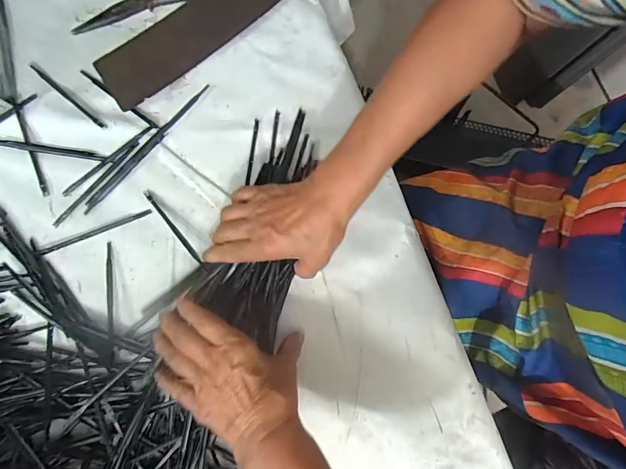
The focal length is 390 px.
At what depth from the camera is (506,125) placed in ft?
3.228

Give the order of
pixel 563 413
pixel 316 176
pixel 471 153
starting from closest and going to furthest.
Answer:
pixel 316 176
pixel 563 413
pixel 471 153

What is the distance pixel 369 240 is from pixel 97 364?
1.055ft

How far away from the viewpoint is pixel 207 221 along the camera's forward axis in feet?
1.487

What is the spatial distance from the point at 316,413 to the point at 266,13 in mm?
493

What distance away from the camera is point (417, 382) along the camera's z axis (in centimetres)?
40.0

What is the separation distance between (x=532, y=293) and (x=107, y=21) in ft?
2.059

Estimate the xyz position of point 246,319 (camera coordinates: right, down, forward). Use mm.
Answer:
(-69, 88, 400)

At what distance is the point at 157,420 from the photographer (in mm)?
393

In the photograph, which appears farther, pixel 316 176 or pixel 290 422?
pixel 316 176

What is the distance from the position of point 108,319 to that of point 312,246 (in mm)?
249

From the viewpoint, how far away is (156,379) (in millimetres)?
371

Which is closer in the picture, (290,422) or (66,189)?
(290,422)

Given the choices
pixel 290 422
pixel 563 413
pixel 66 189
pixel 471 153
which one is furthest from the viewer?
pixel 471 153

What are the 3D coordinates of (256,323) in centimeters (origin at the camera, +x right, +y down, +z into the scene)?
(-5.8, 9.2, 39.9)

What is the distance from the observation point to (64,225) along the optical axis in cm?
45.3

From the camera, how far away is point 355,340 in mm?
418

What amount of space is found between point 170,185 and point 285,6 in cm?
28.1

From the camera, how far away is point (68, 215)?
17.91 inches

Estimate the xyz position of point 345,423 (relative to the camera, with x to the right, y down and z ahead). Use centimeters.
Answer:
(3.3, 19.6, 40.1)

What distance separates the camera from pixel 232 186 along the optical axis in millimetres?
464

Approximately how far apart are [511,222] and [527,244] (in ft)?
0.100

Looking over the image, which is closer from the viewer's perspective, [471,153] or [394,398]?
[394,398]
